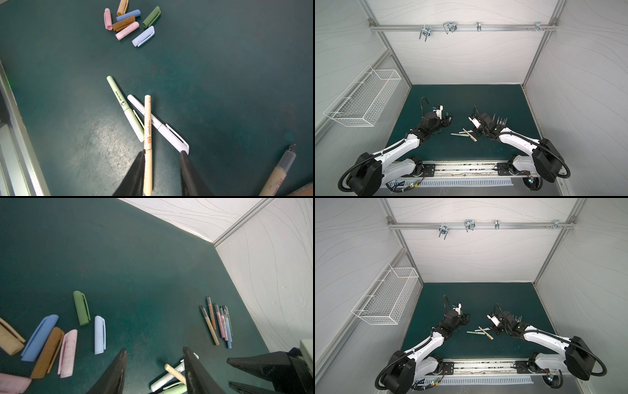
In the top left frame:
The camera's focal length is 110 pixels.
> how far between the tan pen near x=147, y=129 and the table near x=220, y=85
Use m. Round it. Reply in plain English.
The actual distance between the tan pen near x=147, y=129 and the table near x=220, y=85 is close to 0.15 m.
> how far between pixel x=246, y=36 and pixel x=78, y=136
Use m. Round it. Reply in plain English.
The actual distance between pixel x=246, y=36 and pixel x=78, y=136 is close to 0.38 m.
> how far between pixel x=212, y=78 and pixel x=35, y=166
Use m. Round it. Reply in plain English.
The actual distance between pixel x=212, y=78 and pixel x=35, y=166 is close to 0.35 m.
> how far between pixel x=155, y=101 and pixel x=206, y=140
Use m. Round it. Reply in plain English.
The actual distance between pixel x=155, y=101 and pixel x=206, y=140 is close to 0.11 m.
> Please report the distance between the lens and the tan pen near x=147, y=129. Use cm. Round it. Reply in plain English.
Seen from the camera, the tan pen near x=147, y=129 lies at a depth of 17 cm.
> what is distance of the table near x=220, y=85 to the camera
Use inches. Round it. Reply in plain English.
Relative to the camera, the table near x=220, y=85 sits at a depth of 8 in.
